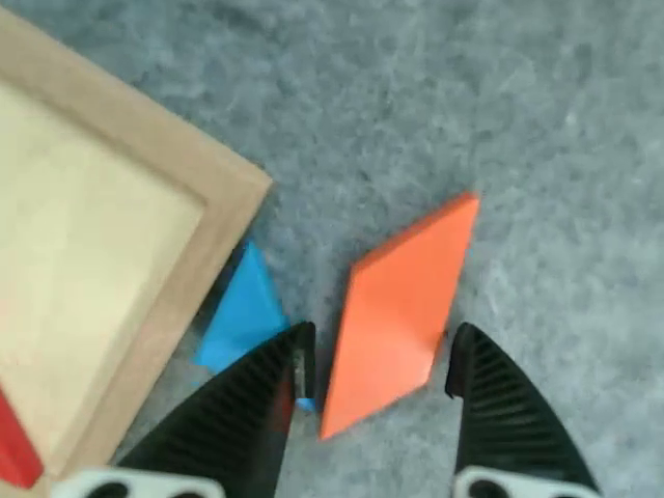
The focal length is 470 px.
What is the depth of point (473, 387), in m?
0.10
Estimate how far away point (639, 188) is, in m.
0.12
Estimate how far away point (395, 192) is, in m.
0.12
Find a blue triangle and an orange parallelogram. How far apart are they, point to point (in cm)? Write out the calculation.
Blue triangle: pixel (242, 312), depth: about 11.7 cm
Orange parallelogram: pixel (398, 310), depth: about 11.6 cm
Offset in the image plane: about 3.9 cm
Depth offset = 11.7 - 11.6 = 0.1 cm
Total distance = sqrt(offset in the image plane^2 + depth offset^2) = sqrt(3.9^2 + 0.1^2) = 3.9 cm
